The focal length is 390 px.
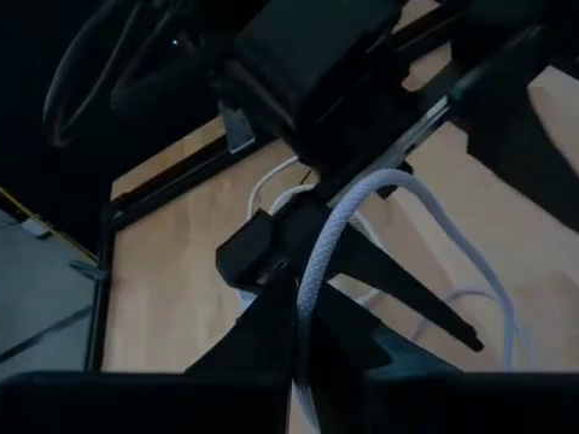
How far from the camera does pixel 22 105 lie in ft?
3.78

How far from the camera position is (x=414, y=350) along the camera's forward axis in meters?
0.07

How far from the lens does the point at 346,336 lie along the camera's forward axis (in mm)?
69

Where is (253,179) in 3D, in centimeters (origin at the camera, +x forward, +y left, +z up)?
(66.1, 6.2, 6.4)

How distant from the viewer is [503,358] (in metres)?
0.36

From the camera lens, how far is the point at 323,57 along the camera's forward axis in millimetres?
131

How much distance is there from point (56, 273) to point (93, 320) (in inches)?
85.24

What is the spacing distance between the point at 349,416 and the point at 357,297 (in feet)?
1.31

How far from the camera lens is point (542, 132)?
0.17 meters

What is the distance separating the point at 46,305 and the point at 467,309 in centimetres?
250.5

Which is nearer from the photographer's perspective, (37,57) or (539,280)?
(539,280)

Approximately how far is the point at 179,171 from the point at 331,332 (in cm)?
71.4

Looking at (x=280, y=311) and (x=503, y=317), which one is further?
(x=503, y=317)

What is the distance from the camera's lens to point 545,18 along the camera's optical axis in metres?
0.17

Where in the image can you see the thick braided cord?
[309,316]

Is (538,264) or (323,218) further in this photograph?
(538,264)

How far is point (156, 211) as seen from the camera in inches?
28.78

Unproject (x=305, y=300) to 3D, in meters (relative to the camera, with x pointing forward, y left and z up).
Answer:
(0.088, -0.003, -0.019)
